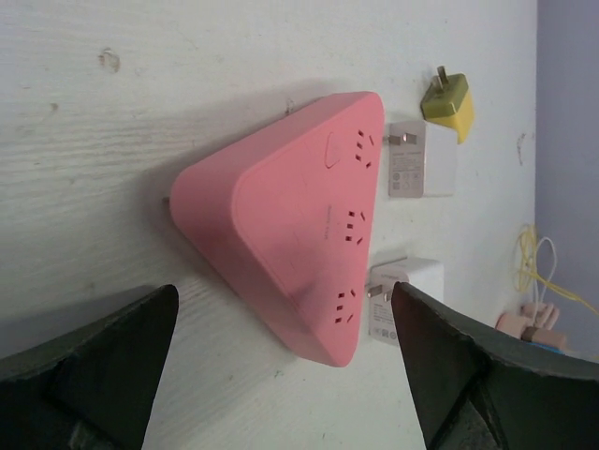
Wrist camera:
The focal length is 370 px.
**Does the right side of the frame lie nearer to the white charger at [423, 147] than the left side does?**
Yes

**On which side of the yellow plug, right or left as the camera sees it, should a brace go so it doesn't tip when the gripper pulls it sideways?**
Left

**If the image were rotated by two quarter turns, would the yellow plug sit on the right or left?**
Left

